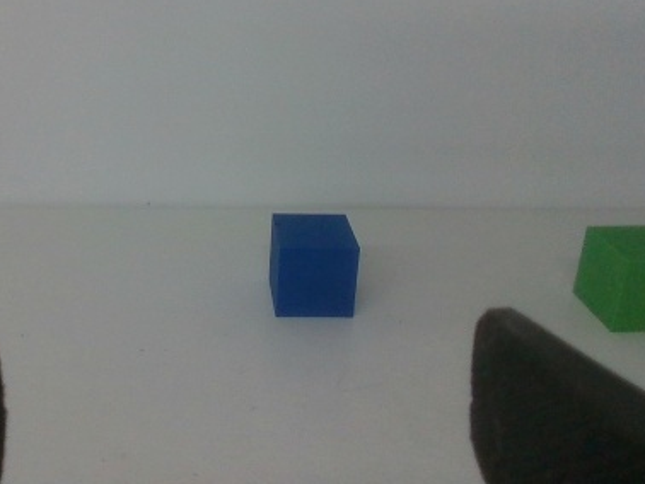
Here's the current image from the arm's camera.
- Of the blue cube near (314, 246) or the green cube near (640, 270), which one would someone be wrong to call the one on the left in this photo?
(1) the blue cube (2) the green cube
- (2)
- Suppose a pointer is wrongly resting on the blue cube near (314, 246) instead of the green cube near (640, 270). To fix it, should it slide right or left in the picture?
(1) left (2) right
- (2)
